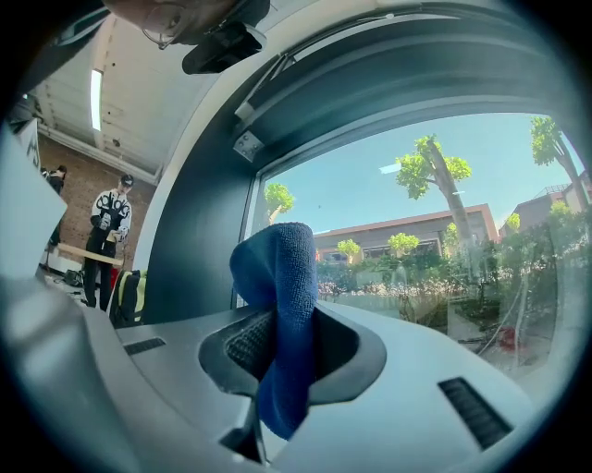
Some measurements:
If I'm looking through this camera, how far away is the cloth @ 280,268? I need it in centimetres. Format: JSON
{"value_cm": 9.4}
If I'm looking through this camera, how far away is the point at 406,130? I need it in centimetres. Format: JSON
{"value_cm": 12.7}
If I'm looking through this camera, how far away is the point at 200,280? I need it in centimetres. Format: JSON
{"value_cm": 15.3}
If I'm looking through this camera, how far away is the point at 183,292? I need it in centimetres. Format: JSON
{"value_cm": 13.4}
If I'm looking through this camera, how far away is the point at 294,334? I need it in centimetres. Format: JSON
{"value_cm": 8.4}
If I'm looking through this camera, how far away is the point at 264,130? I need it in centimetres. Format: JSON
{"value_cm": 18.0}
